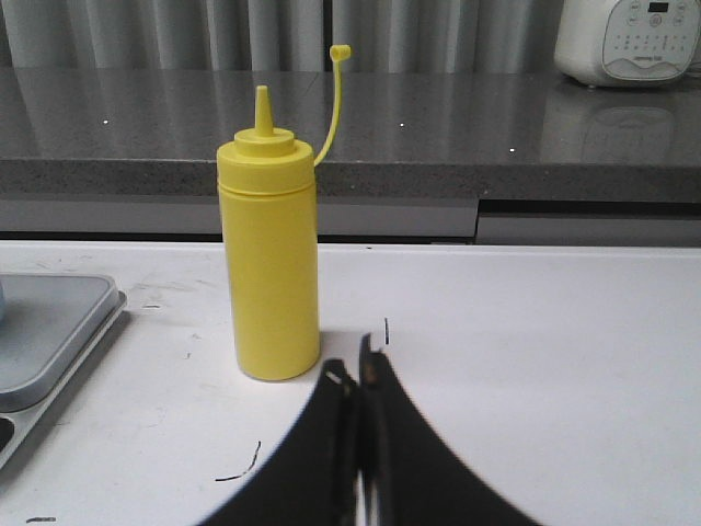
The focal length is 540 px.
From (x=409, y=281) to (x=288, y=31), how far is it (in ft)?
2.602

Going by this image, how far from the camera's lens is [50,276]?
0.453 metres

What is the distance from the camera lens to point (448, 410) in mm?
366

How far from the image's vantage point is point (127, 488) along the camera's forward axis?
309mm

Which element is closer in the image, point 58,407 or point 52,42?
point 58,407

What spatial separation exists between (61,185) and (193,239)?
14.3cm

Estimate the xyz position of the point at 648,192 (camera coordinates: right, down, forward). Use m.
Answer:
(0.310, -0.059, 0.559)

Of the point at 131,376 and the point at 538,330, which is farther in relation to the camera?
the point at 538,330

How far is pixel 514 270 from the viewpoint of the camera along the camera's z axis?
0.548m

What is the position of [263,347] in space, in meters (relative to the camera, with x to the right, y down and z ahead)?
(-0.058, 0.068, 0.376)

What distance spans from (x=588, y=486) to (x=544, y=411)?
2.41 inches

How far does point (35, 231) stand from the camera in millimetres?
610

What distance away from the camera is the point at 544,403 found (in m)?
0.372

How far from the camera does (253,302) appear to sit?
1.182 ft

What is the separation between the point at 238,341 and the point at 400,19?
34.85 inches

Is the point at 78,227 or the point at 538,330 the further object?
the point at 78,227

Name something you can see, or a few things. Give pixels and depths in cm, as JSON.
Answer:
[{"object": "white appliance", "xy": [630, 38], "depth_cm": 83.1}, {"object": "bottle", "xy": [269, 263], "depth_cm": 34.5}]

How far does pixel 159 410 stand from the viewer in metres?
0.365
